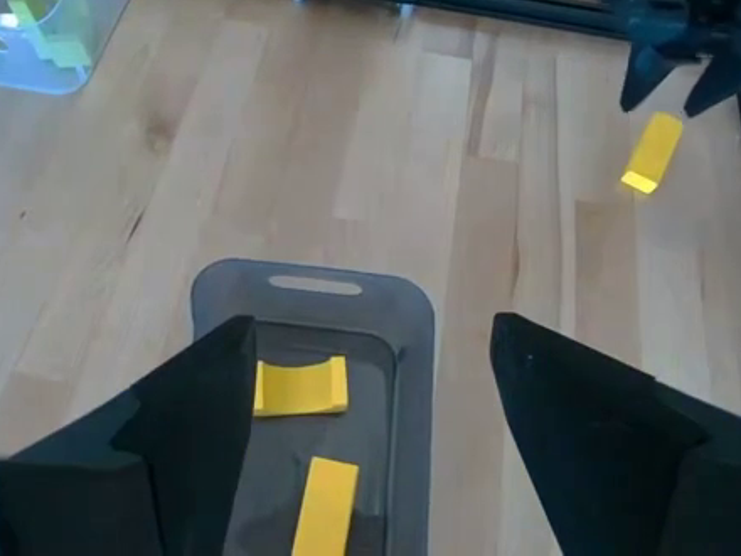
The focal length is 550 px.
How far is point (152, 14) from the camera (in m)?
0.51
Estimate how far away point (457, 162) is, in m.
0.45
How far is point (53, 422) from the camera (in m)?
0.35
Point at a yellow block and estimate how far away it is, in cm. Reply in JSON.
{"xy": [322, 531], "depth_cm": 31.7}
